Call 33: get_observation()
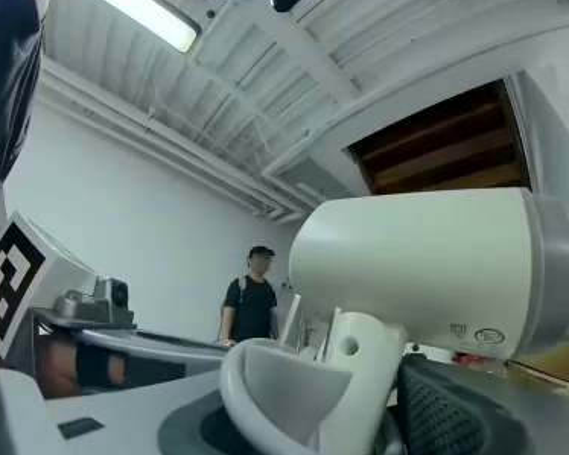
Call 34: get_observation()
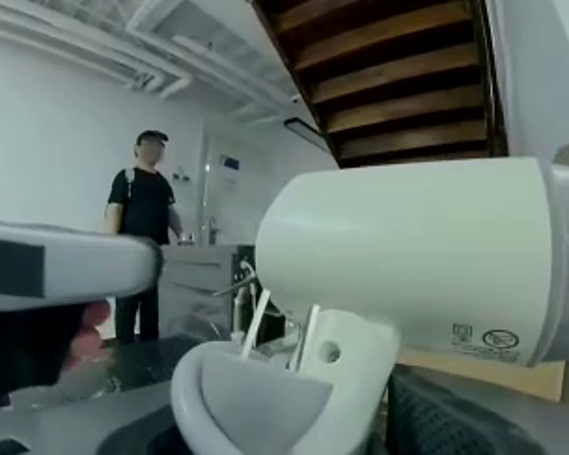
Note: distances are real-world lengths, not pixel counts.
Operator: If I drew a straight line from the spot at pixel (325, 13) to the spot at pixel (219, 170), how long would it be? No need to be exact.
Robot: 2.0 m
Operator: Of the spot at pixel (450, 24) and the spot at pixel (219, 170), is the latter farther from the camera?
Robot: yes
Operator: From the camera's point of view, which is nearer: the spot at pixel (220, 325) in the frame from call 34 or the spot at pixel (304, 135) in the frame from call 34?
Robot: the spot at pixel (220, 325) in the frame from call 34
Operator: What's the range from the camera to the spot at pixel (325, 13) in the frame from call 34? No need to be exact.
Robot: 1.5 m
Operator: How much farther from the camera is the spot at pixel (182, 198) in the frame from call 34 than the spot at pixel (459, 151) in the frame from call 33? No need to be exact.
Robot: 1.4 m
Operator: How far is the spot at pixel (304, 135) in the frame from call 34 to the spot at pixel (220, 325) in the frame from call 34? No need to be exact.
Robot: 2.8 m
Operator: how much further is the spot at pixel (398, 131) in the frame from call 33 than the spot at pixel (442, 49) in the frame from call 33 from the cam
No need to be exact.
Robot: 0.7 m
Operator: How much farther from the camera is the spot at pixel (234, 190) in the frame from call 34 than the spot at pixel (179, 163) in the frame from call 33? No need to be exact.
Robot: 1.0 m
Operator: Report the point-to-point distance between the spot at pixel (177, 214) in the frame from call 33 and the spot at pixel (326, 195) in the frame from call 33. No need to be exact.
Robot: 1.6 m
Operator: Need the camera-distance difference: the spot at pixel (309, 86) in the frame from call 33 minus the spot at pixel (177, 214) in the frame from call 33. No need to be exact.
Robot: -0.7 m
